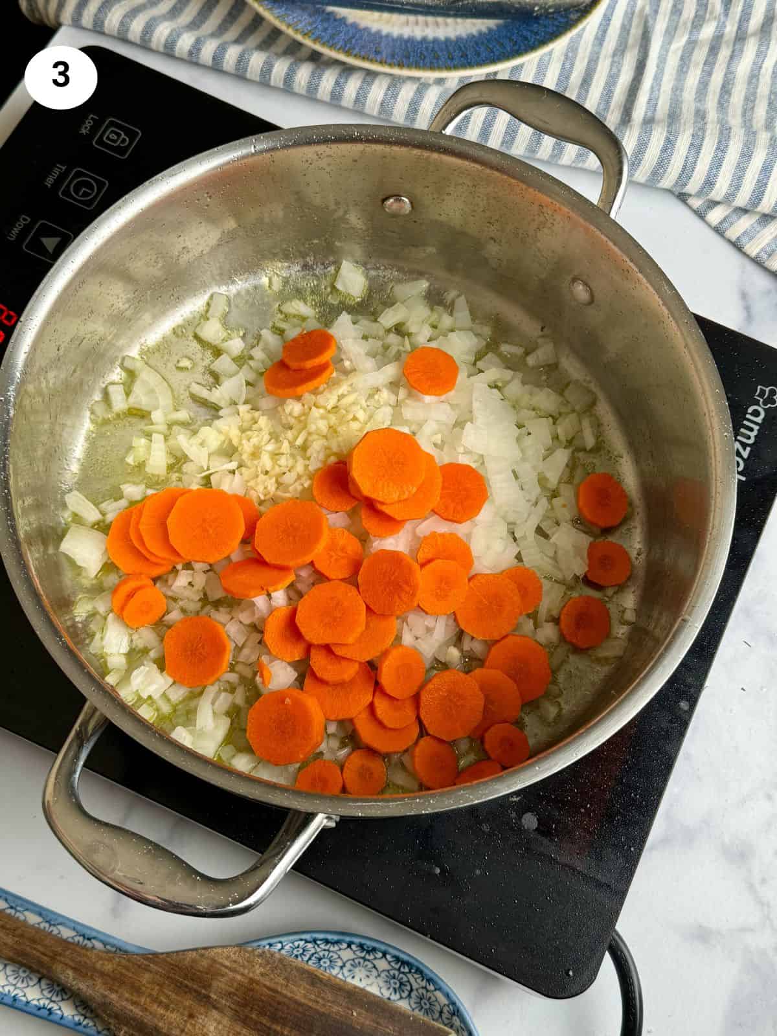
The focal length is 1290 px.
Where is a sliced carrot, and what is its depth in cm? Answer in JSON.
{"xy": [285, 726], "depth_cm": 55.7}
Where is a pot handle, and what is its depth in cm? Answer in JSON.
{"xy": [149, 857], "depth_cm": 48.0}
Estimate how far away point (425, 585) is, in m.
0.577
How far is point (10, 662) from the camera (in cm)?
58.0
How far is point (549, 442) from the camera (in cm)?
62.4
